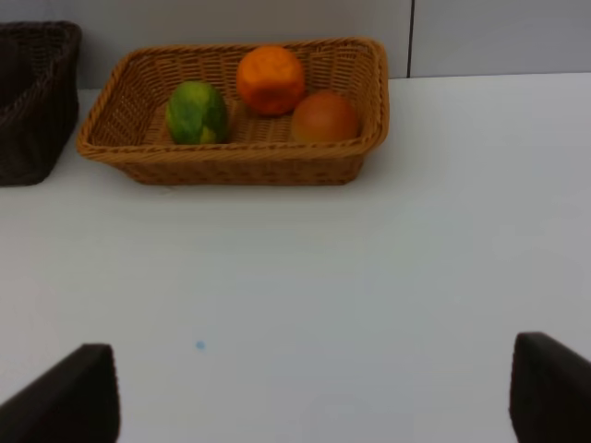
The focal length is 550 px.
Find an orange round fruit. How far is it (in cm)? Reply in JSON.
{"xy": [270, 77], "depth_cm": 56.8}
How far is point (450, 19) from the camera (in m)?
0.59
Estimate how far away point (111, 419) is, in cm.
11.6
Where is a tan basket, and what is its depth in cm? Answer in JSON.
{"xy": [124, 134], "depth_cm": 57.8}
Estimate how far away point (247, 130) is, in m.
0.60
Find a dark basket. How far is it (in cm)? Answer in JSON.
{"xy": [38, 124], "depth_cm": 53.9}
